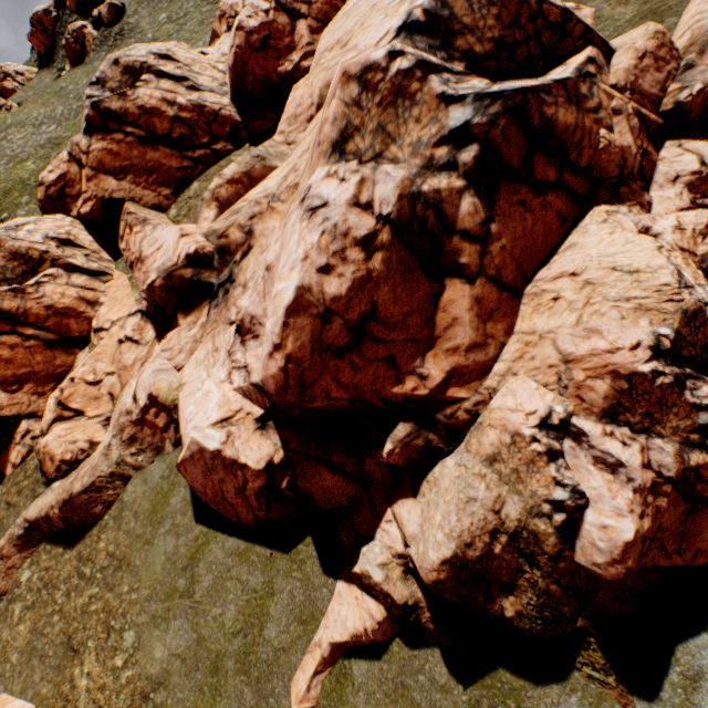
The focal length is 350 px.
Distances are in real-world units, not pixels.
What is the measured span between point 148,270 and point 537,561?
72.4ft

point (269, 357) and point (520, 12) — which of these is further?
point (520, 12)

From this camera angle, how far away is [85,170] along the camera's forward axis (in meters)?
25.2

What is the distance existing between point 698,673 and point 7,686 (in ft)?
72.9

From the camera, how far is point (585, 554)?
7.04m

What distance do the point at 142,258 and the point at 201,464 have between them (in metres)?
16.5

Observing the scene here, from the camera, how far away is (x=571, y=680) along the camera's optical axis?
7.52 meters

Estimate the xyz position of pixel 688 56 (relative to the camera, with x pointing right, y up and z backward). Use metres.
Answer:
(10.05, 8.92, -10.63)

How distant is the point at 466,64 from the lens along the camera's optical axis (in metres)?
10.1

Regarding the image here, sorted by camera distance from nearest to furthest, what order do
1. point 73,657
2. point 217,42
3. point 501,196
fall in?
point 501,196, point 73,657, point 217,42

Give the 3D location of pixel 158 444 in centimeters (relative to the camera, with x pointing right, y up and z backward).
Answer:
(-845, -390, -1531)

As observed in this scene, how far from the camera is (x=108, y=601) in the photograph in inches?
522

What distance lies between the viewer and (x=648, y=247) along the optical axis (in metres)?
7.89

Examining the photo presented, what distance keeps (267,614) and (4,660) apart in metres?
12.9

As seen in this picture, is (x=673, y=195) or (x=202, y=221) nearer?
(x=673, y=195)

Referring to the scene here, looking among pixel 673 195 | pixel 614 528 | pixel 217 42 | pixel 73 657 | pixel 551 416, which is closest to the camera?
pixel 614 528

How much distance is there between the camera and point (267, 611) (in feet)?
34.7

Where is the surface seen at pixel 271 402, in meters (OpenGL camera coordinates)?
(-2.65, -1.55, -11.38)

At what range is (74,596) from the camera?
1406 cm

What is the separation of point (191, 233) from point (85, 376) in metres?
9.42

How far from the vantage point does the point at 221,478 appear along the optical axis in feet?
38.1

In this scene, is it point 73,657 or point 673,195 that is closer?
point 673,195

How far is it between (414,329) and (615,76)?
31.5 feet
